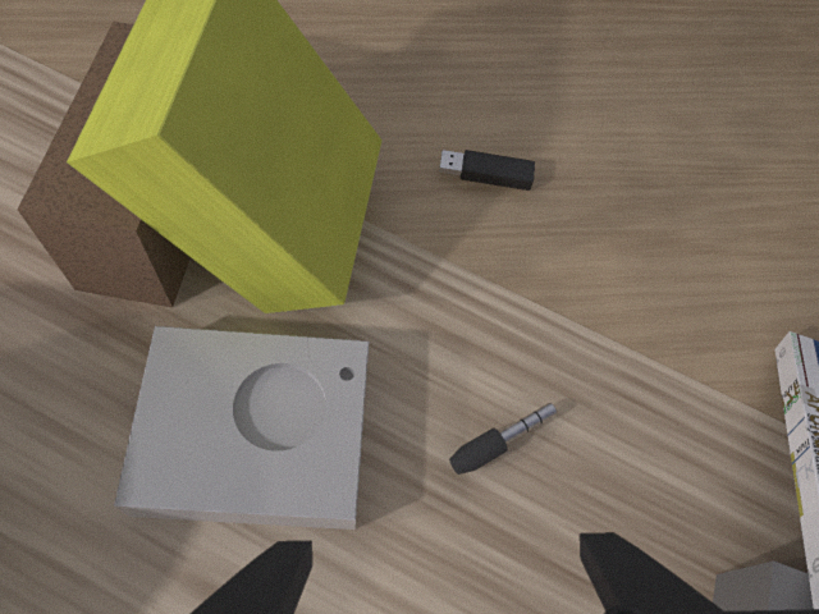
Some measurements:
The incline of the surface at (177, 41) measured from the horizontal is 33°.
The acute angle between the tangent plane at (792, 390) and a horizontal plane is 89°.
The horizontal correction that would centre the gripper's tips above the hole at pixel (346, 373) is 9.5 cm.
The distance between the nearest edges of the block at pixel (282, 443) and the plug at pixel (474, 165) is 11.5 cm.
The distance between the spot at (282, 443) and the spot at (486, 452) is 8.7 cm.
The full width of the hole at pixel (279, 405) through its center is 3.8 cm.
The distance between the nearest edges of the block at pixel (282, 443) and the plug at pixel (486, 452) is 3.8 cm.
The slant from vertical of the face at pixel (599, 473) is 90°.
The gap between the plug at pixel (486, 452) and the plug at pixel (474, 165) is 12.2 cm.
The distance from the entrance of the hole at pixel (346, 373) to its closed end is 0.5 cm.
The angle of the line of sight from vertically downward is 27°.
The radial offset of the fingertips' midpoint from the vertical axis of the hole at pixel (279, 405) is 9.1 cm.
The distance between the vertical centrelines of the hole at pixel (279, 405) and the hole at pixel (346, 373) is 3.1 cm.
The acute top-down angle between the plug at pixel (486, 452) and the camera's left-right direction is 31°.
